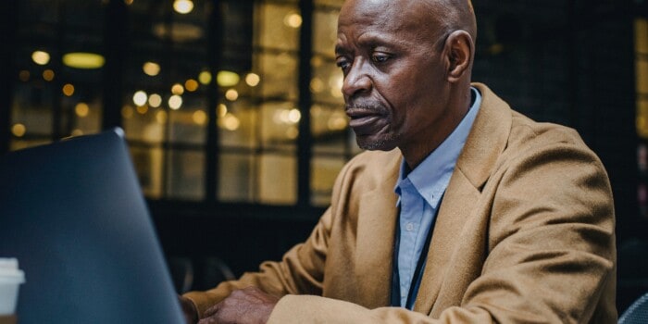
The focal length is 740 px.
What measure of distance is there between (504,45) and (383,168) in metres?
5.23

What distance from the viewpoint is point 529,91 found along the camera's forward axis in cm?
673

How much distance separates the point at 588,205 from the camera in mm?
1175

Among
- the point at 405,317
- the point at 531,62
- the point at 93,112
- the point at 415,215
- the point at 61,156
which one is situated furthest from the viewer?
the point at 531,62

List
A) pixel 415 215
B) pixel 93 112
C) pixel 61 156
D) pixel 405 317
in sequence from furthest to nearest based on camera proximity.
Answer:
1. pixel 93 112
2. pixel 415 215
3. pixel 405 317
4. pixel 61 156

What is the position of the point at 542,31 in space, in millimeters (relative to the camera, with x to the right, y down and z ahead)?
(1772, -1057, 5977)

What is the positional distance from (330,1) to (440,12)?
5239 mm

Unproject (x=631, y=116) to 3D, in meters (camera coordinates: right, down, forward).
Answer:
(2.89, -0.43, 6.91)

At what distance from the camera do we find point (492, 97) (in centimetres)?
154

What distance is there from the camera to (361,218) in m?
1.62

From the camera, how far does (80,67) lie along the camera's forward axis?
222 inches

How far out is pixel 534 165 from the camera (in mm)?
1258

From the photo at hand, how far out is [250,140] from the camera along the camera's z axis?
6270 mm

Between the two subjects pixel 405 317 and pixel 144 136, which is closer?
pixel 405 317

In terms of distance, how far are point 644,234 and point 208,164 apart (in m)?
3.98

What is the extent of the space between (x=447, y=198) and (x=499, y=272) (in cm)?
32

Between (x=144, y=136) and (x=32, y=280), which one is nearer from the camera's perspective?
(x=32, y=280)

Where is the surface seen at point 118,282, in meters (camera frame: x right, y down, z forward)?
(-0.23, 0.14, 0.83)

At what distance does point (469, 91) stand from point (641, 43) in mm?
6441

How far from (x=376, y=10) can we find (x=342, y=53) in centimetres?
11

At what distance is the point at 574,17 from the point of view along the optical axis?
210 inches

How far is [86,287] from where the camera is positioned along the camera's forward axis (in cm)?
86
